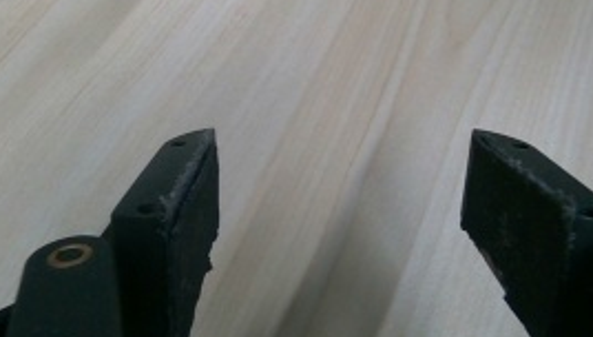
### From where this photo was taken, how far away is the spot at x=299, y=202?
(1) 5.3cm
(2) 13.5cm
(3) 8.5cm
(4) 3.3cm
(2)

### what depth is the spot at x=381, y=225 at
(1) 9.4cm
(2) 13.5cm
(2)

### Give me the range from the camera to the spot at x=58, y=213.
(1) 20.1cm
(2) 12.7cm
(2)

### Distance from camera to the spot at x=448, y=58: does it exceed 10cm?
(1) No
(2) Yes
(2)

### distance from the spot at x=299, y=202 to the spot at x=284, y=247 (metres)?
0.013m

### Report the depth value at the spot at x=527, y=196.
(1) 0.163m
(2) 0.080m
(2)

